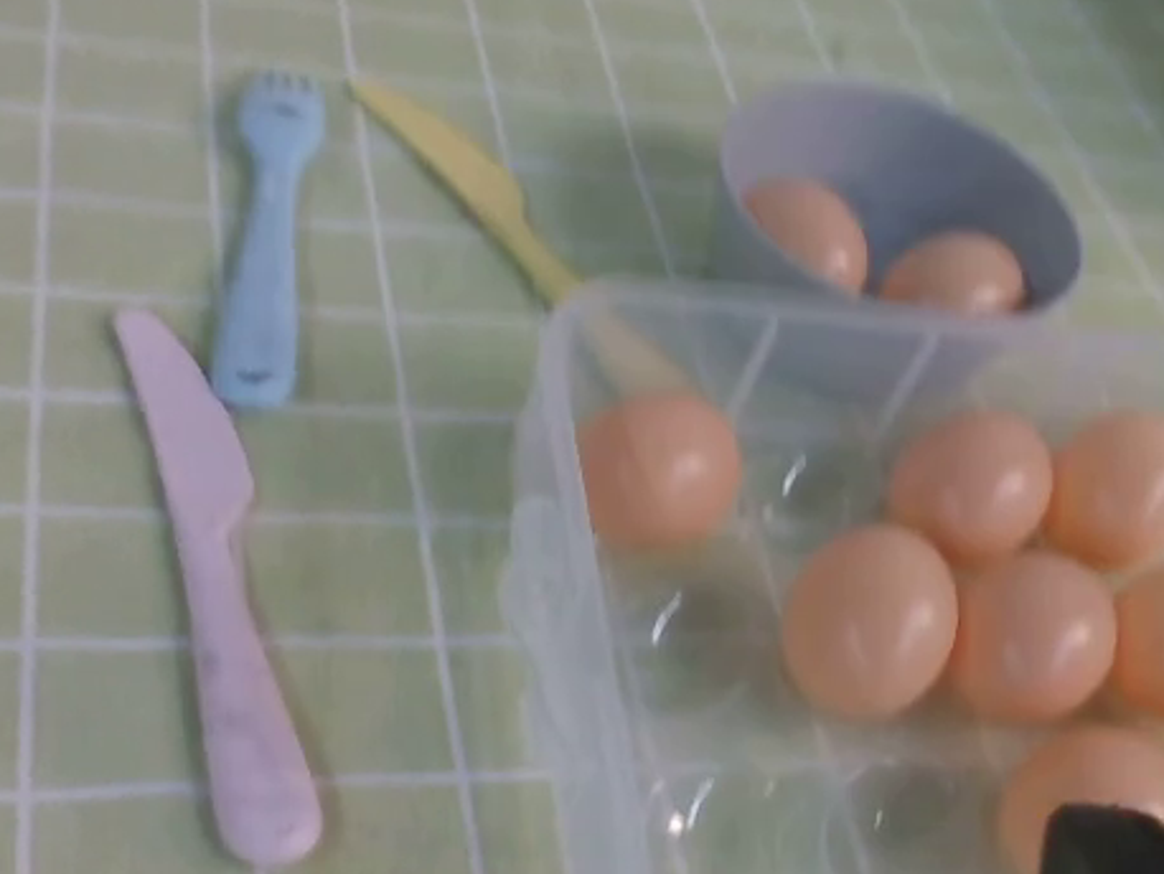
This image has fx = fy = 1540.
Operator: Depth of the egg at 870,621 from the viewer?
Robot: 36.4cm
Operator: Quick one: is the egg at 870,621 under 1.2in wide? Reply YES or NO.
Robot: NO
